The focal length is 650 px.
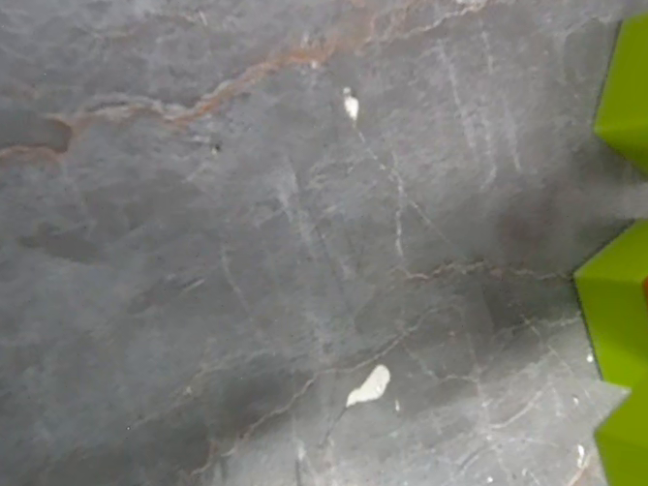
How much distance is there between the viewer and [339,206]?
0.131m

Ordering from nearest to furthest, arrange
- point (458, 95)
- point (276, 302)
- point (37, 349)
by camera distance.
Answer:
point (37, 349)
point (276, 302)
point (458, 95)

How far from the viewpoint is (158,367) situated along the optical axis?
11.3cm

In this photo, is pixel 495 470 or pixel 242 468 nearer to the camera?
pixel 242 468

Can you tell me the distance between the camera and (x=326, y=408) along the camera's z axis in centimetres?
13.1

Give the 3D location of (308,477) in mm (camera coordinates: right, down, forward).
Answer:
(-3, 43, 129)

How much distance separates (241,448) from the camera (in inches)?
4.77

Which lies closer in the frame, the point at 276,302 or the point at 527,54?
the point at 276,302

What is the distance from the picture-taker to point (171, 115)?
0.372ft

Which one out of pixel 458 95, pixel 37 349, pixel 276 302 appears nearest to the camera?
pixel 37 349

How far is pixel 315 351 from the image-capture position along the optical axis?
12.9 cm

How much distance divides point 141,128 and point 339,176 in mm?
40

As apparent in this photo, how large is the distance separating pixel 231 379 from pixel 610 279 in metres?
0.095

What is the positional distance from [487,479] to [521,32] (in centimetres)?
10.0

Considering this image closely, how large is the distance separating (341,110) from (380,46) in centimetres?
1.6

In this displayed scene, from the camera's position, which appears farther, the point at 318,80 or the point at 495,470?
the point at 495,470

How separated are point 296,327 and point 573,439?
8.8 centimetres

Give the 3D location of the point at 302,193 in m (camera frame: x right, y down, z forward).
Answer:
(-0.004, -0.009, 0.127)

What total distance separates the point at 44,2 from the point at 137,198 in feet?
0.104

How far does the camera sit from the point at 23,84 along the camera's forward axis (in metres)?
0.102

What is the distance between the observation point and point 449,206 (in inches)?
5.73

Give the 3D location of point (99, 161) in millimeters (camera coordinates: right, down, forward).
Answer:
(-37, -12, 108)

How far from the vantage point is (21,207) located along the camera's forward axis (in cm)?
10.2
